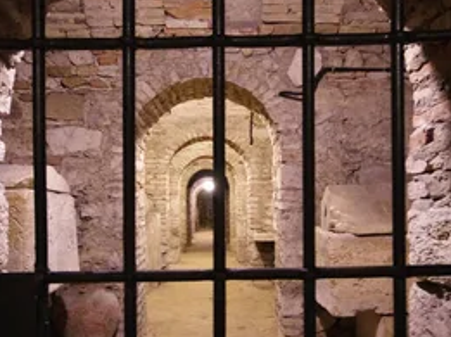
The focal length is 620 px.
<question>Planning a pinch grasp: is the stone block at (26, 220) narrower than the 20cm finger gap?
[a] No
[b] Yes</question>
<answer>[a] No</answer>
